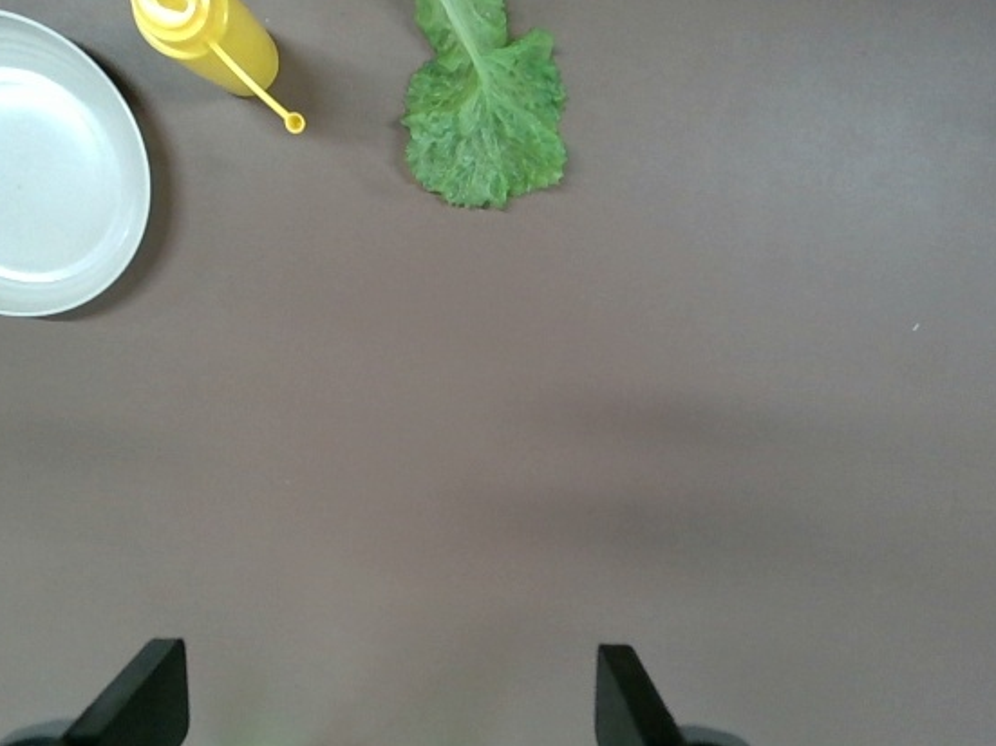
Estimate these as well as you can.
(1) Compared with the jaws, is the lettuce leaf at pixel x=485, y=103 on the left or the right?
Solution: right
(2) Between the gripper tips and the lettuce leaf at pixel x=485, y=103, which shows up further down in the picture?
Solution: the gripper tips
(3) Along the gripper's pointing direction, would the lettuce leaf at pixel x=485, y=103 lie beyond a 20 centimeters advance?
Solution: yes
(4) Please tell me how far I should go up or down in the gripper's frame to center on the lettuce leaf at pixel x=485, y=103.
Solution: 22.6 centimeters up
